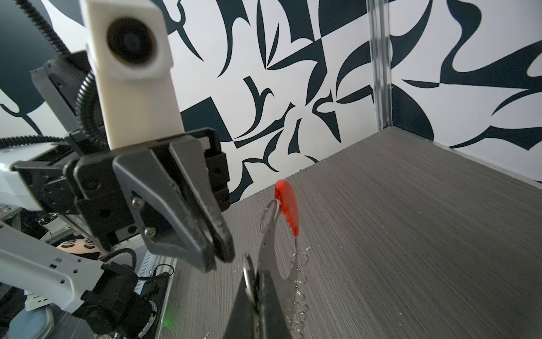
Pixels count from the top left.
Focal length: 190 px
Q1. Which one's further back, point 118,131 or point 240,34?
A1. point 240,34

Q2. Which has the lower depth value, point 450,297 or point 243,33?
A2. point 450,297

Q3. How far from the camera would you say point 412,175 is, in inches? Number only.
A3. 16.4

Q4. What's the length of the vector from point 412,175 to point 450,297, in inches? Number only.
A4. 9.4

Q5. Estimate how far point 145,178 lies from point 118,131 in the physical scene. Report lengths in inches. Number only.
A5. 1.6

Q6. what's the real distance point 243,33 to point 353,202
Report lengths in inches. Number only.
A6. 18.2

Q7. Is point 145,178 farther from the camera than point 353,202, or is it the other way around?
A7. point 353,202

